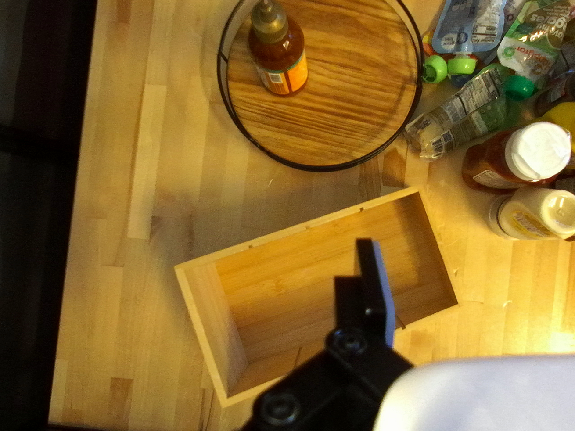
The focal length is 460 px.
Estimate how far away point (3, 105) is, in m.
0.663
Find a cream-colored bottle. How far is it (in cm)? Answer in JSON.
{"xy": [540, 214], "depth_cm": 43.5}
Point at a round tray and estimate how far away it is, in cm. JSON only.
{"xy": [323, 128], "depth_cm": 55.1}
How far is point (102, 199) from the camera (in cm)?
58.0
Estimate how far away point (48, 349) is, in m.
0.769
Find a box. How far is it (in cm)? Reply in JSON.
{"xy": [259, 285], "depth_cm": 56.2}
